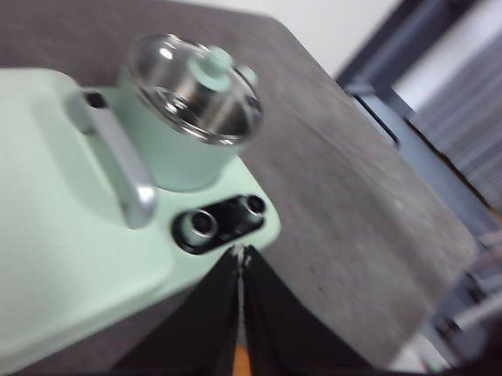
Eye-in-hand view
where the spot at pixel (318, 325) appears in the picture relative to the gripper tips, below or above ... below
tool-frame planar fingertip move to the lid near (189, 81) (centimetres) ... 5.5 left, 0.1 up
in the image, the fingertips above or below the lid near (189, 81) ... below
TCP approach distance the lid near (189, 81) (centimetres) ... 32.8
